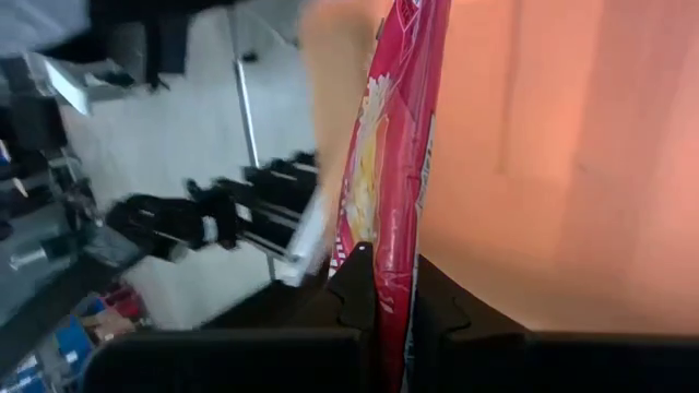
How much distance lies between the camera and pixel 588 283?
217 millimetres

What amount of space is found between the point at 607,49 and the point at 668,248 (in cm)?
11.0

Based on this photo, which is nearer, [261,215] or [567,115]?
[567,115]

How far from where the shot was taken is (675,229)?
18.4 cm

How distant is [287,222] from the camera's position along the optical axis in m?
0.415

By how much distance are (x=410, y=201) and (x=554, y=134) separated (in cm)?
17.3

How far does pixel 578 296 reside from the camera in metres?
0.222

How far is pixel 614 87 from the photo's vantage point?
7.17 inches

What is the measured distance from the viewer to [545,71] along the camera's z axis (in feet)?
0.658

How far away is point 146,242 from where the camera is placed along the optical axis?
16.18 inches

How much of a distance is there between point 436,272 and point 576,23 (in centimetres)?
17.7

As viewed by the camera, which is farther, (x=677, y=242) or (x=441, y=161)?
(x=441, y=161)

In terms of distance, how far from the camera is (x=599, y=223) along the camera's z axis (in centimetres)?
20.7

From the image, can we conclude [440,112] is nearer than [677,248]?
No

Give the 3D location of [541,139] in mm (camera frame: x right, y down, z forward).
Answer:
(115, -36, 214)

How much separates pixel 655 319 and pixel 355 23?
243 mm

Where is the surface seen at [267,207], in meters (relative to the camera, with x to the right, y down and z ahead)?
(-0.103, 0.012, 0.436)

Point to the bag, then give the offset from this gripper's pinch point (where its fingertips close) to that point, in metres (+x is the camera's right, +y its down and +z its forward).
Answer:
[395,153], offset (-0.001, -0.028, -0.030)
